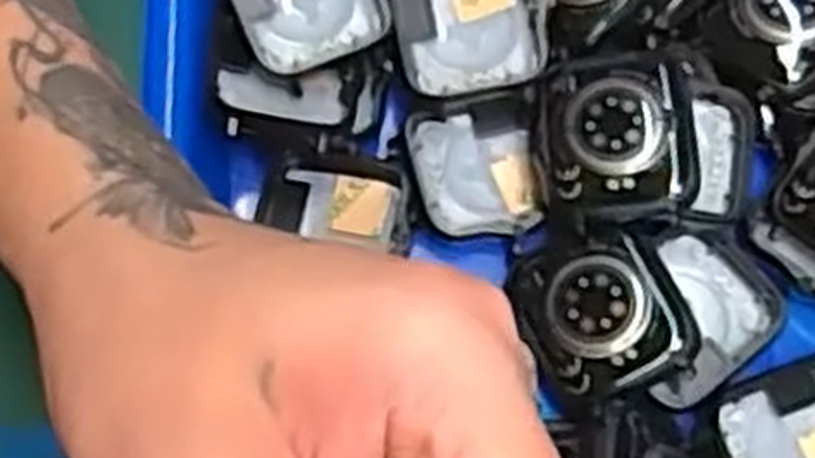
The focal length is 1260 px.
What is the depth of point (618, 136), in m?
0.302
